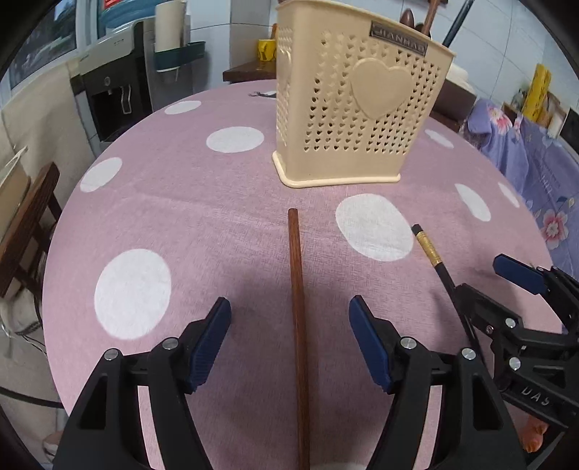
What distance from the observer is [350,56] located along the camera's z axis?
0.328 feet

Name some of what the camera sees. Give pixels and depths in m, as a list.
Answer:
- pink dotted table (181, 203): 0.170 m

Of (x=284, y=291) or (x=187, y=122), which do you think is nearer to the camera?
(x=284, y=291)

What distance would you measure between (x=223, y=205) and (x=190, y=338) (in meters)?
0.117

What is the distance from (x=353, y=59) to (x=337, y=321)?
6.53 inches

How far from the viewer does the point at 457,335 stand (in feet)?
0.383

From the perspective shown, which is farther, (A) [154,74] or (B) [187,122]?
(A) [154,74]

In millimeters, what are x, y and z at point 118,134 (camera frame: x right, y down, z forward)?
(-653, -412, 580)

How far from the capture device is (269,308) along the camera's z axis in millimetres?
126

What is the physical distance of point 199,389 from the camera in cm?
9.3

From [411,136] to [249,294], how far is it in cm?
19.2

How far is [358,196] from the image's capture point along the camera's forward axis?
190mm

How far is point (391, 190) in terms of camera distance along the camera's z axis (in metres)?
0.201

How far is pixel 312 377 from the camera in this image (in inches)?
4.06

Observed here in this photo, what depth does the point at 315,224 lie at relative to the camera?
16.6cm

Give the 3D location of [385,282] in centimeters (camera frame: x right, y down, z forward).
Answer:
(6.5, 2.8, 14.1)

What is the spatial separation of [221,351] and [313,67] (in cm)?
17.6

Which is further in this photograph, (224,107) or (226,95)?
(226,95)
